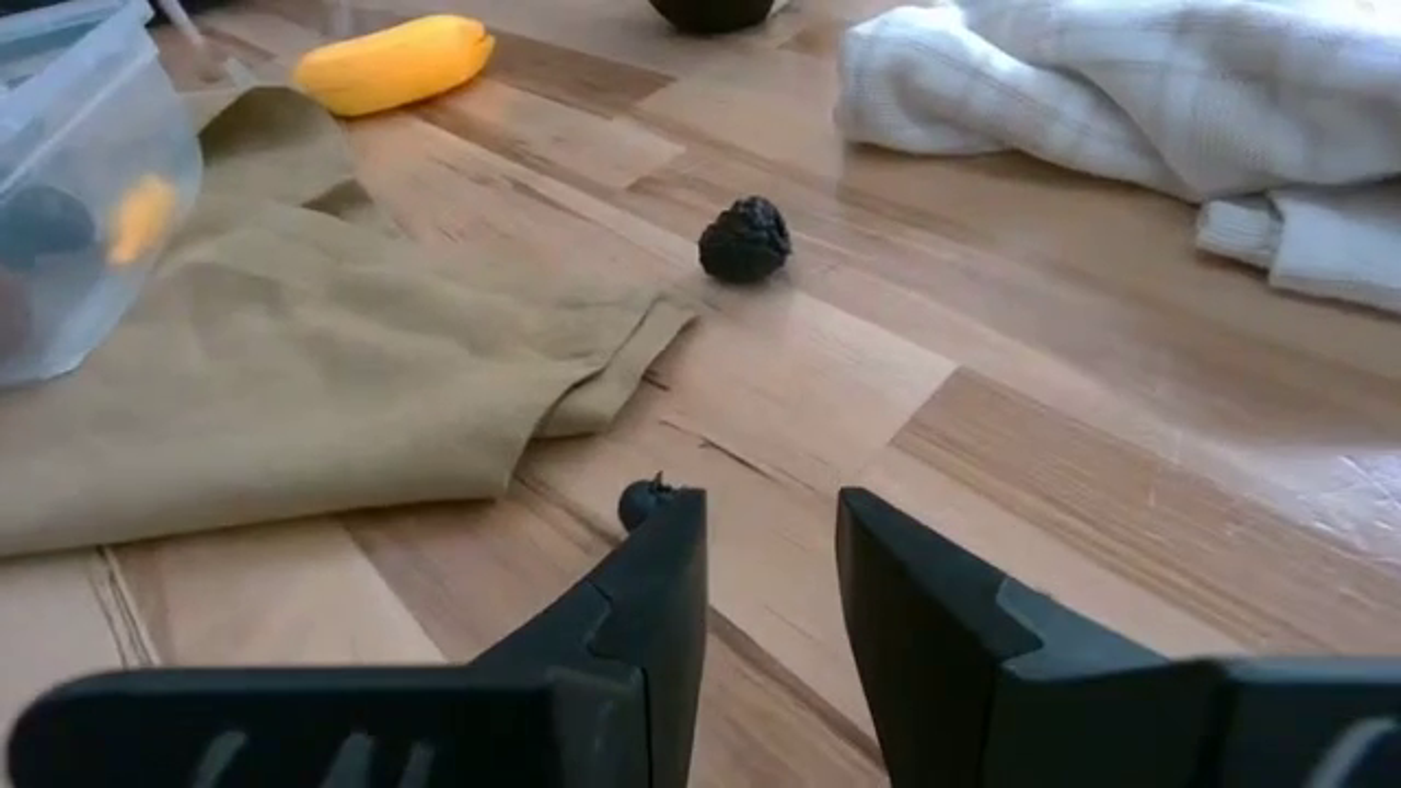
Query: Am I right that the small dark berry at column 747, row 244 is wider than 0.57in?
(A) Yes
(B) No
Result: (A)
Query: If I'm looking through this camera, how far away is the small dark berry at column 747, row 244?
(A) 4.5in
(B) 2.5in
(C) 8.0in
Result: (C)
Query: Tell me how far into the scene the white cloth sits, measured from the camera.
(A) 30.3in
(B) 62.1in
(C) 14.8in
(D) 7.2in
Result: (D)
